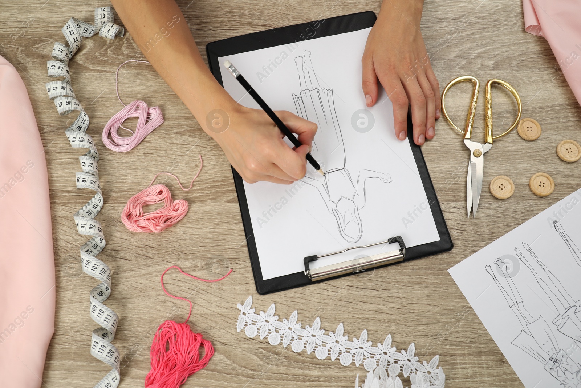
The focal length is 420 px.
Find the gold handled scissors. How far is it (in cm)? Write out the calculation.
Position in the image: (488, 134)
Edges: (473, 216), (478, 80)
Size in pixels = sqrt((478 - 473)^2 + (216 - 80)^2) = 136 px
Physical size ≈ 17.0 cm
Depth = focal length * physical size / size in pixels = 420 * 17.0 / 136 = 52.5 cm
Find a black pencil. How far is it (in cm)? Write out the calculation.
Position in the image: (271, 114)
Edges: (225, 62), (324, 175)
Size in pixels = sqrt((324 - 225)^2 + (175 - 62)^2) = 150 px
Physical size ≈ 16.6 cm
Depth = focal length * physical size / size in pixels = 420 * 16.6 / 150 = 46.5 cm
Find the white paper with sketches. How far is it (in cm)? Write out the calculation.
Position in the image: (344, 155)
Edges: (300, 41), (358, 258)
Size in pixels = sqrt((358 - 300)^2 + (258 - 41)^2) = 225 px
Physical size ≈ 27.6 cm
Depth = focal length * physical size / size in pixels = 420 * 27.6 / 225 = 51.5 cm
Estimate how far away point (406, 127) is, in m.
0.537
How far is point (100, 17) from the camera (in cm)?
57.8
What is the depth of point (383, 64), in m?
0.544
